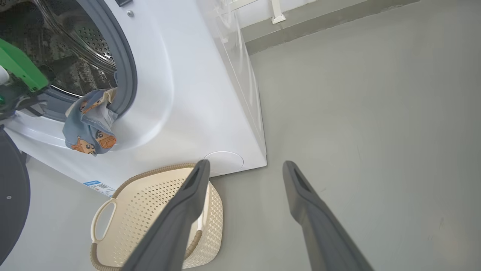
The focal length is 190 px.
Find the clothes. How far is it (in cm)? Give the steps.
Position in the image: (90, 120)
Endpoints: (90, 92), (90, 154)
Span in pixels = 154 - 92 = 62 px
Physical span: about 12.3 cm
Depth = focal length * physical span / span in pixels = 190 * 12.3 / 62 = 37.7 cm
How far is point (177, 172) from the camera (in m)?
0.48
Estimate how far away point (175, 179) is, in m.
0.50
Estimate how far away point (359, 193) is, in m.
0.40
